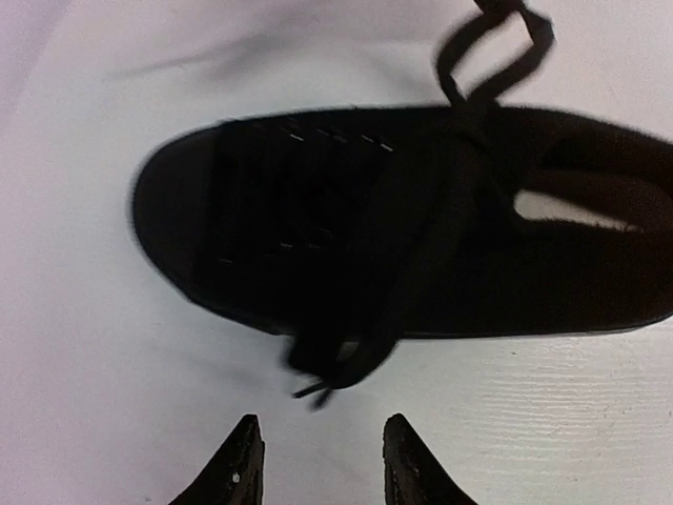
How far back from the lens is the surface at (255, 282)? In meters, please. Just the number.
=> 0.126
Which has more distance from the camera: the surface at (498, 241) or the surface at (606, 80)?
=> surface at (606, 80)
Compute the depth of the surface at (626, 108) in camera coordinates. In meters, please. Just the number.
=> 0.129
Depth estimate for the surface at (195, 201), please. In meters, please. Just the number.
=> 0.136
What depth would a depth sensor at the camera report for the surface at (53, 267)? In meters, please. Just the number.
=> 0.219
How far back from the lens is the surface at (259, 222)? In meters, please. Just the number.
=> 0.121
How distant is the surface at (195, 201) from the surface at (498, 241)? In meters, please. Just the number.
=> 0.111
